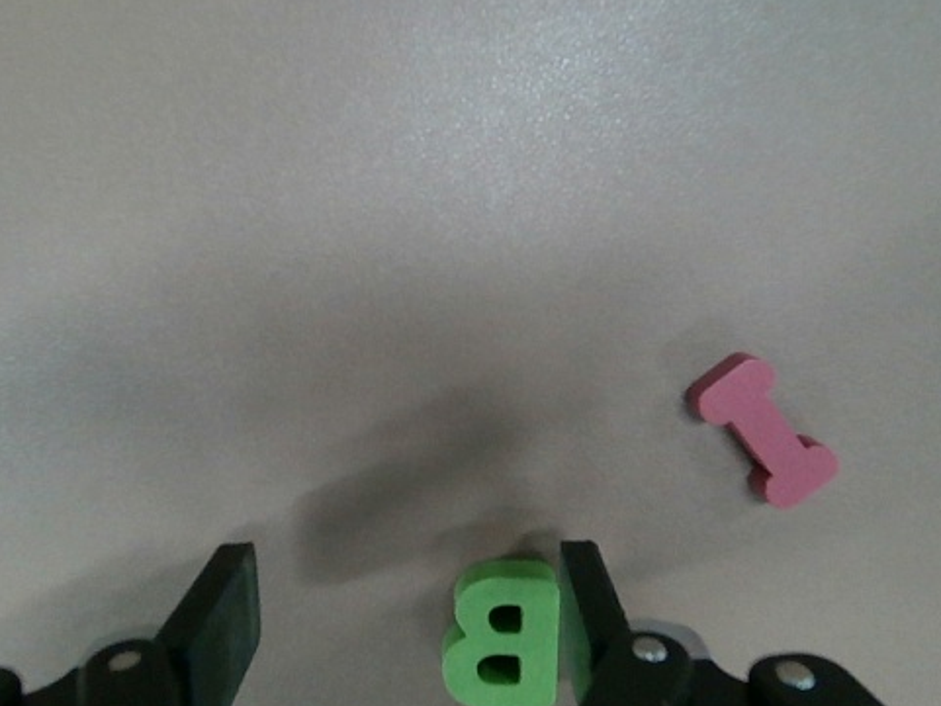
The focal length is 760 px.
[request] In the wrist camera image, what side-to-side and up-down translation aligns the tool tip with the small green letter at (499, 663)? No need to be exact. Reply in plain English.
[reply] Move the gripper 20 mm to the right and 22 mm down.
